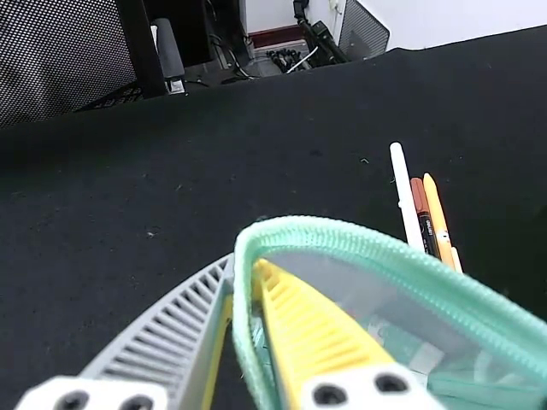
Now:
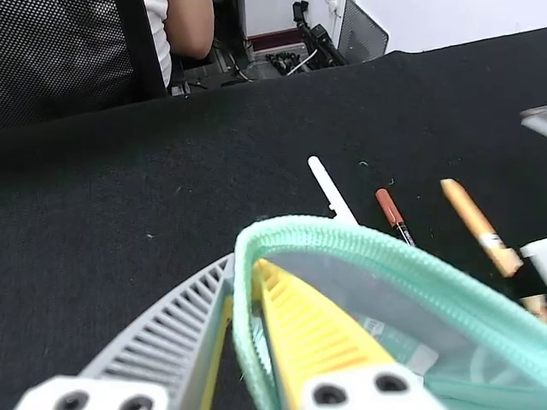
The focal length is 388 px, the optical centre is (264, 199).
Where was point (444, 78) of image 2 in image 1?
[447, 75]
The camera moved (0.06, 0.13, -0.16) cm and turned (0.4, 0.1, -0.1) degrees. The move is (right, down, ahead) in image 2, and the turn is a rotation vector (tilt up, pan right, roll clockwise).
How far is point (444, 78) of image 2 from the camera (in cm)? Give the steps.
In image 1: (447, 75)
Lens distortion: small
Corrected for the turn = (447, 75) rotated by (-0.4, -0.1, 0.1) degrees = (446, 78)
Shift in x = 446 - 444 = 2 px, too small to triangulate
Depth ≈ 39.7 cm
